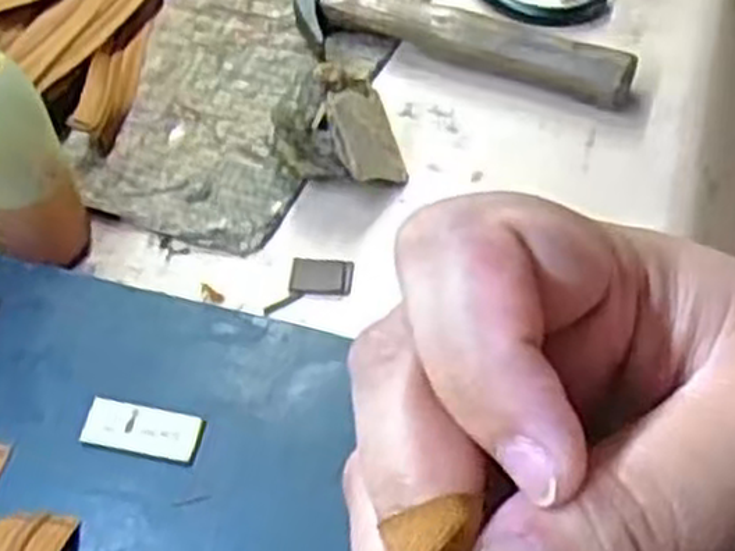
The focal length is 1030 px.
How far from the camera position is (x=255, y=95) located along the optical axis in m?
0.577

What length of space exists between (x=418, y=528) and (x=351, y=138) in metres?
0.364

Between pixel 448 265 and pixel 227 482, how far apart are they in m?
0.270

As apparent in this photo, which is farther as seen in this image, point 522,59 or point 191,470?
point 522,59

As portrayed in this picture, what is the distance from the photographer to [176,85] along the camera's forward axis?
585 millimetres

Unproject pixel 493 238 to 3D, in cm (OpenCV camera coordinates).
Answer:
(2.0, -0.6, 16.5)

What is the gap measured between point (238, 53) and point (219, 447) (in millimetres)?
269

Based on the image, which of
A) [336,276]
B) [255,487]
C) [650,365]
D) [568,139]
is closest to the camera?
[650,365]

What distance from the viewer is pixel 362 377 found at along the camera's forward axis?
176 mm

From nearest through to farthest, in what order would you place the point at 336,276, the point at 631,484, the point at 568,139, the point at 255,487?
the point at 631,484
the point at 255,487
the point at 336,276
the point at 568,139

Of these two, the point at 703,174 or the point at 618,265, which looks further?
the point at 703,174

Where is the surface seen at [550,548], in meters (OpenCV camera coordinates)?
(0.028, 0.042, 0.161)

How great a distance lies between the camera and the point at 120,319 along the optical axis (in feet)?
1.509

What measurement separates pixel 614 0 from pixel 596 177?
13.8cm

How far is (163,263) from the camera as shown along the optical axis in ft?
1.675

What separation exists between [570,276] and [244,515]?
0.860 ft

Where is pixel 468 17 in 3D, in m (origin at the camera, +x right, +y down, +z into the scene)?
(0.055, -0.142, 0.571)

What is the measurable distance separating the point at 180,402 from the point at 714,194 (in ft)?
0.955

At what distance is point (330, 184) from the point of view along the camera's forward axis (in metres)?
0.529

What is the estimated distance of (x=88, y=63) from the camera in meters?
0.569

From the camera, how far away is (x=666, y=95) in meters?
0.568

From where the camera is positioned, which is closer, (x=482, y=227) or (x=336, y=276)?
(x=482, y=227)

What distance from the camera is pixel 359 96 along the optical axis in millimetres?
510
